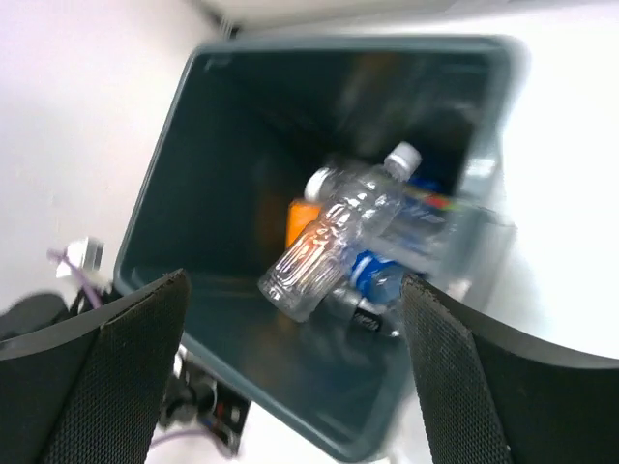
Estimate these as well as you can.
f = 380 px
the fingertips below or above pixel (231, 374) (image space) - Above.
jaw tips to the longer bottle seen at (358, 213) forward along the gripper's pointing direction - 22.1 centimetres.
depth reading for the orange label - 50.2 centimetres.
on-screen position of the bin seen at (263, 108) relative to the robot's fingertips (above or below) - Above.
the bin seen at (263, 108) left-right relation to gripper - Left.
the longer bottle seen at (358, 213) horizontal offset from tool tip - 6.1 centimetres right.
